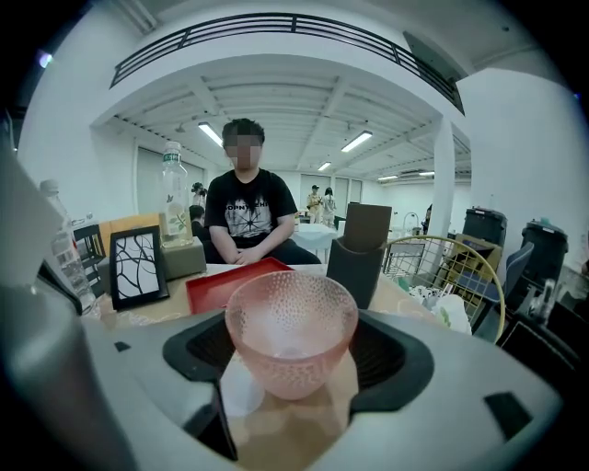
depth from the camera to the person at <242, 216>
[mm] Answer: About 687 millimeters
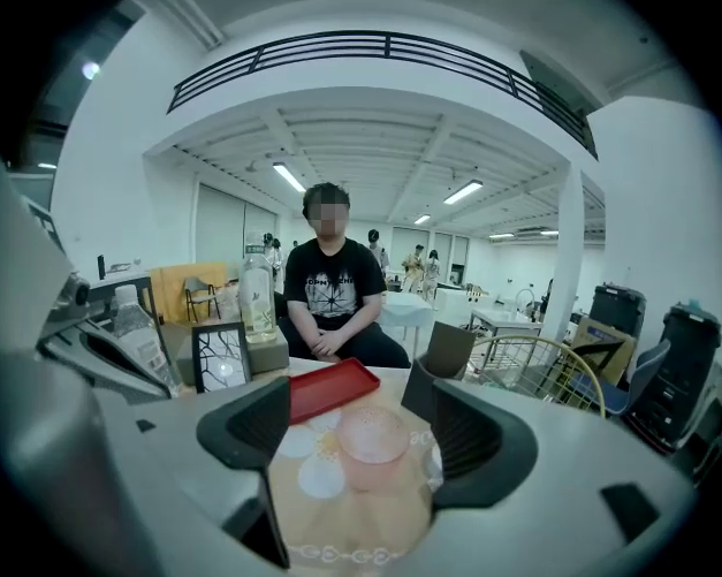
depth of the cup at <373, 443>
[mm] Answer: About 208 millimeters
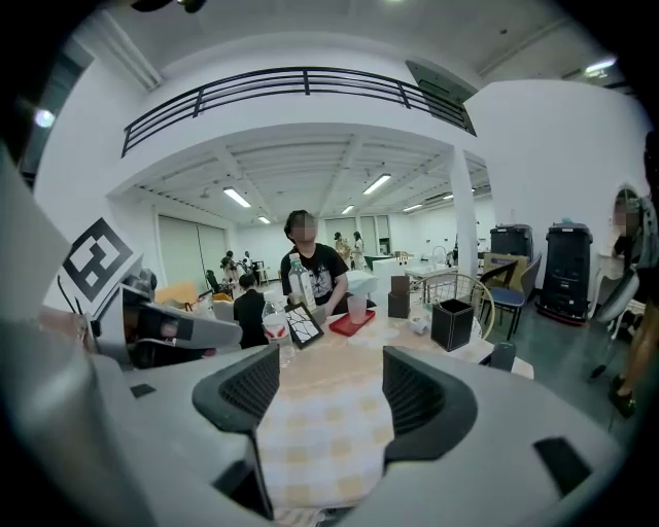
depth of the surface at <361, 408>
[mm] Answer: About 240 millimeters
